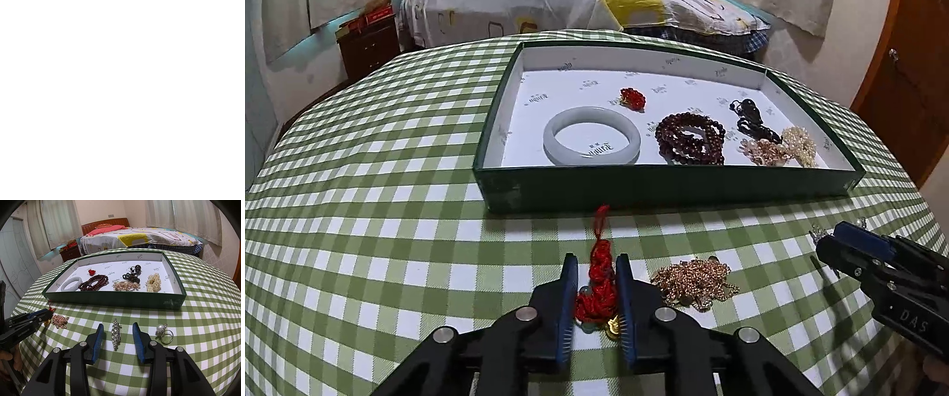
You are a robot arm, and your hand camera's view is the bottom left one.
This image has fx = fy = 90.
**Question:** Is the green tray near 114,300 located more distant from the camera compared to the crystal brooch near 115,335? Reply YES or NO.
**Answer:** YES

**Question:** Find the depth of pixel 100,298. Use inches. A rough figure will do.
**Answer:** 6 inches

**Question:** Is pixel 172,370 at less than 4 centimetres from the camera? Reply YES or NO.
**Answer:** NO

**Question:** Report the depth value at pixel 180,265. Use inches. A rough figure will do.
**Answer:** 9 inches

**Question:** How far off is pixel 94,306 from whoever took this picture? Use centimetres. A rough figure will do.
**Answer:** 17 centimetres

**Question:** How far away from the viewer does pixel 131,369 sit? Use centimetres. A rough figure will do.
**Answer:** 9 centimetres

